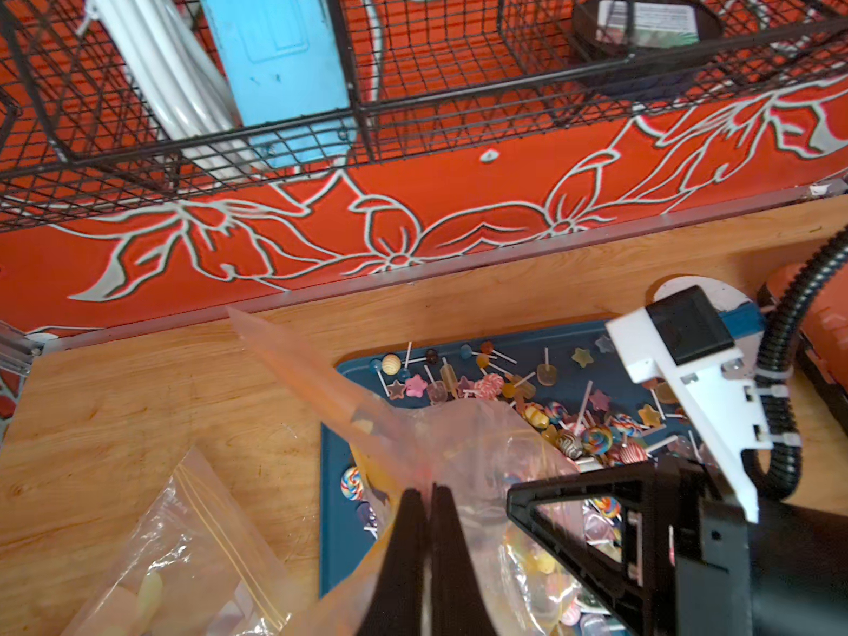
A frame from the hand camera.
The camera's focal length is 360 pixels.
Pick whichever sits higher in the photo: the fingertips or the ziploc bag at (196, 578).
the fingertips

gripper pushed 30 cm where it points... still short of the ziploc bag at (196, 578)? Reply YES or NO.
NO

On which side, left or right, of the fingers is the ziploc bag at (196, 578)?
left

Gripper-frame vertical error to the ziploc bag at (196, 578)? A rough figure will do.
27 cm down

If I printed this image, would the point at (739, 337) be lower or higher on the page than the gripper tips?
higher

